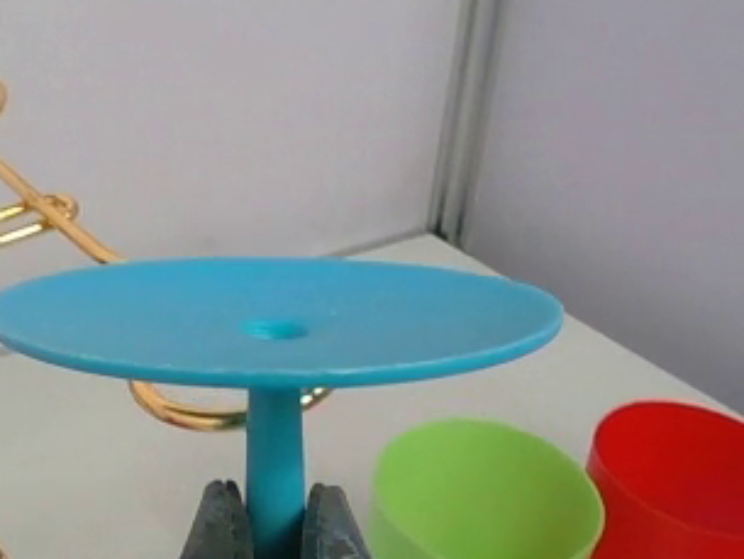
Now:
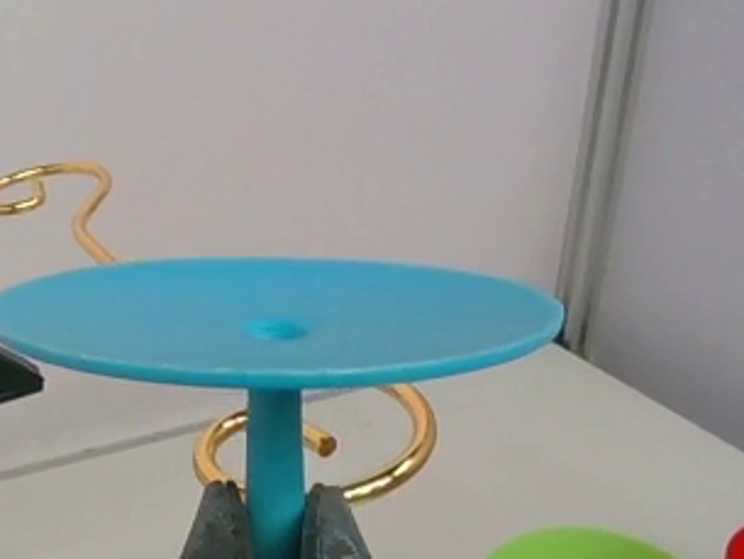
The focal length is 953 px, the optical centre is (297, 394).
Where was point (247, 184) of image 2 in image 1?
[128, 79]
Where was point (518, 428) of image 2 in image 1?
hidden
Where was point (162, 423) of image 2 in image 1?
hidden
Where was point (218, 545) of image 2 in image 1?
on the gripper
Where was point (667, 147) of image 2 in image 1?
[539, 42]
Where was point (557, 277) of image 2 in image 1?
[434, 167]
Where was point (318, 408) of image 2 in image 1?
hidden
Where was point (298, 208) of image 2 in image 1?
[180, 104]
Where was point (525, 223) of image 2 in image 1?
[403, 116]
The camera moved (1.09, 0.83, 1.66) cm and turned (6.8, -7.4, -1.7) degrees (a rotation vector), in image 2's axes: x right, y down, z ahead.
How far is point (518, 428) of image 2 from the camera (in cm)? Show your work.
Match in image 1: hidden, so can't triangulate
Depth ≈ 74.6 cm
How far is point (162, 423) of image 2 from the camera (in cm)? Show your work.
Match in image 1: hidden, so can't triangulate
Depth ≈ 73.8 cm
